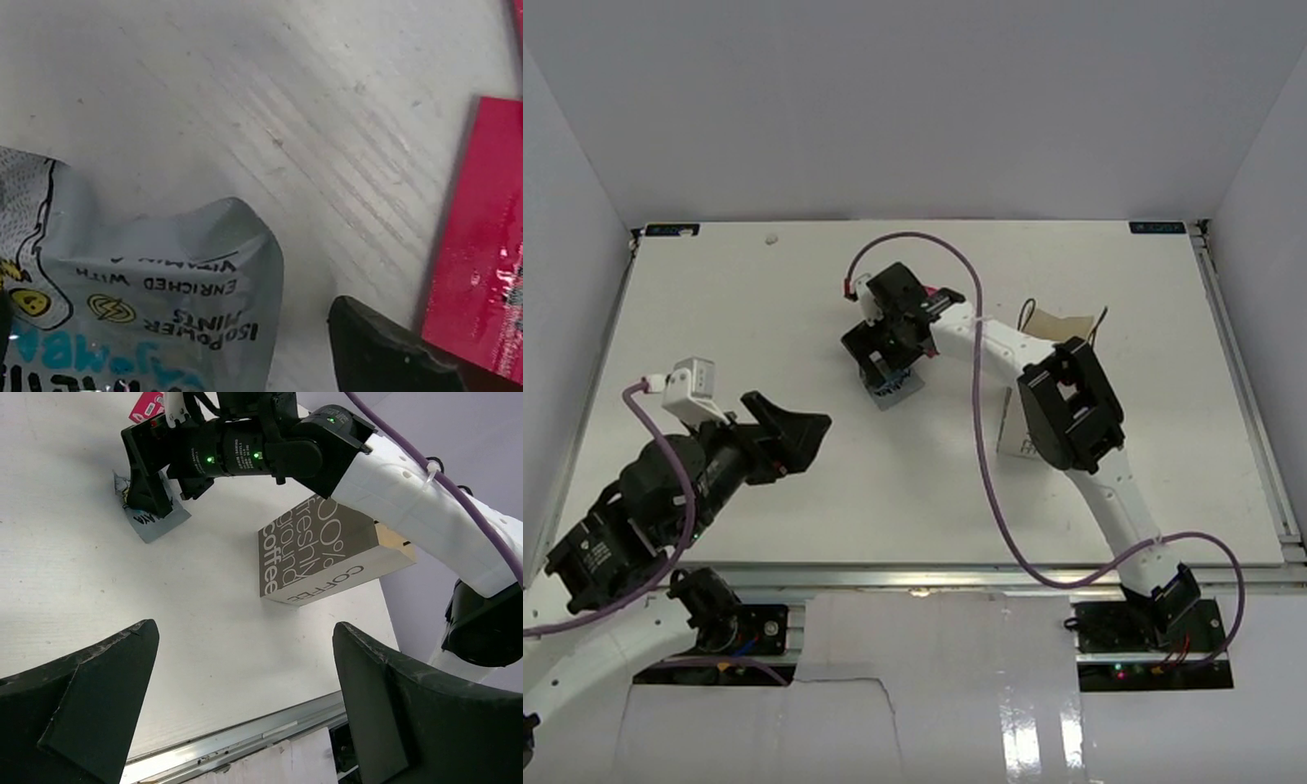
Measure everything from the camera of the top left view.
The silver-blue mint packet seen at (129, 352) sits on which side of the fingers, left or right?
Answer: Left.
